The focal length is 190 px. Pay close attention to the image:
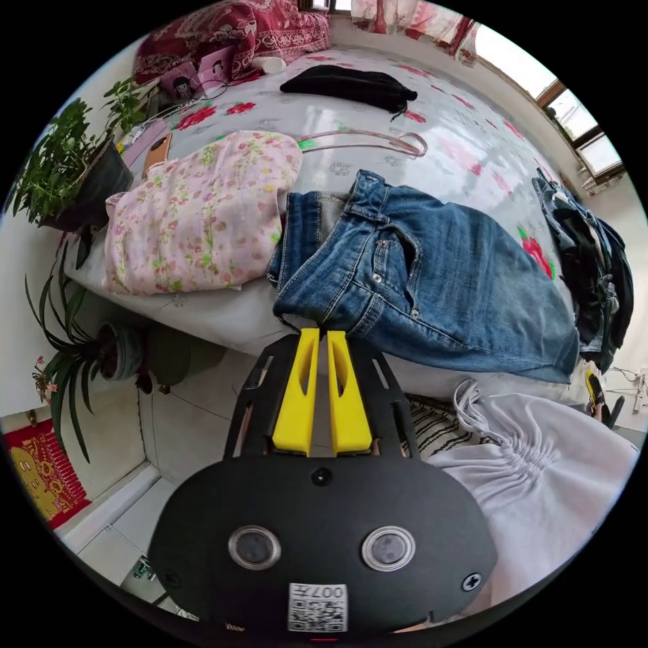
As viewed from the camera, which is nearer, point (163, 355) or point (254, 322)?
point (254, 322)

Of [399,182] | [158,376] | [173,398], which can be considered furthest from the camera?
[173,398]

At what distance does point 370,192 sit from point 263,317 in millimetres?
259

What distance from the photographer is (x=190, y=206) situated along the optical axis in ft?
0.711

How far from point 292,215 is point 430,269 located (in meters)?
0.214

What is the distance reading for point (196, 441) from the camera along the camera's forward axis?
1.160 meters

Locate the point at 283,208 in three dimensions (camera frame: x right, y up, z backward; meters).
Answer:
(-0.064, 0.187, -0.256)

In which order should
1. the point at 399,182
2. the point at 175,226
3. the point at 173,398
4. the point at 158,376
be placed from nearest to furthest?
the point at 175,226 → the point at 399,182 → the point at 158,376 → the point at 173,398

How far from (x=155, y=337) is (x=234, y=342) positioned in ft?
2.993

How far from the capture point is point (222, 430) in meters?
1.164

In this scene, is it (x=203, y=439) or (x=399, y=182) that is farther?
(x=203, y=439)

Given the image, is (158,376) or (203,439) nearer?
(158,376)

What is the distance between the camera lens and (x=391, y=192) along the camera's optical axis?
0.838 feet

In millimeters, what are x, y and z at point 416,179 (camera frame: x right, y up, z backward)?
(208, 342, -322)

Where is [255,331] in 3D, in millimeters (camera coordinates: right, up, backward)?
(-112, -3, -292)

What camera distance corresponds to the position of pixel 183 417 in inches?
45.60

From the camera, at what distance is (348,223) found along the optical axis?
238mm

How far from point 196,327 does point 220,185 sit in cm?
24.3

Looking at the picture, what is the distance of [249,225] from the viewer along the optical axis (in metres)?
0.224

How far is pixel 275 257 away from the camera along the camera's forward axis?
0.259m

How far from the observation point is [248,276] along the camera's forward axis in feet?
0.862

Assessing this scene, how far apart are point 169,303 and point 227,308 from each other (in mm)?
134

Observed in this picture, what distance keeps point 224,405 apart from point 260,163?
1.378 m
